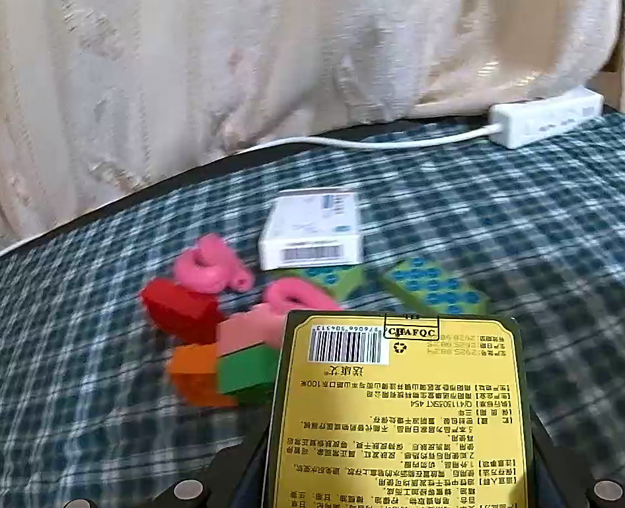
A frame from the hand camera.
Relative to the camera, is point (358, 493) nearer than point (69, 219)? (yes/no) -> Yes
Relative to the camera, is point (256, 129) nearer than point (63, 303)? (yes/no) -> No
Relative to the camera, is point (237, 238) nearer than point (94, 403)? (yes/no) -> No
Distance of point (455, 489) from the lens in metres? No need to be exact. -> 0.07
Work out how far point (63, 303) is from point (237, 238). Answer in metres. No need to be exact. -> 0.19
